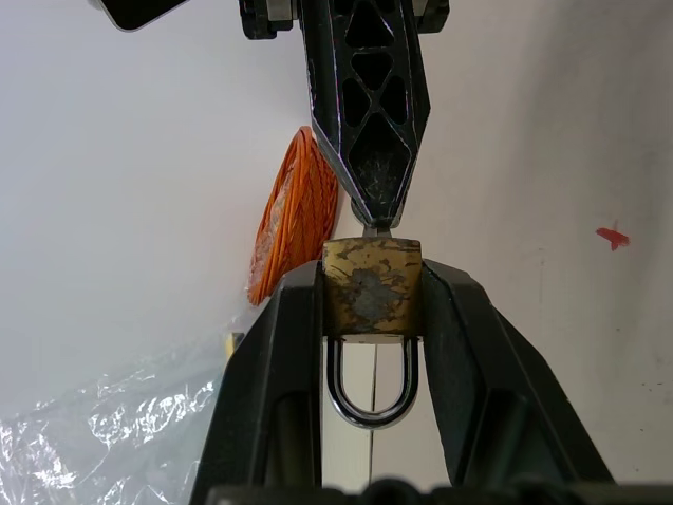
| the spot at pixel (497,341) depth | 6.6 cm. |
| nearer item, the brass padlock at (372,284) vs the spot at pixel (616,141) | The brass padlock at (372,284). |
| camera range gap the spot at pixel (587,337) over the spot at pixel (342,49) | 6.1 cm. |
| the spot at pixel (484,174) distance from lens | 25.3 cm. |
| the spot at pixel (564,170) to the brass padlock at (372,284) straight line | 15.1 cm. |
| the spot at pixel (564,170) depth | 19.4 cm. |
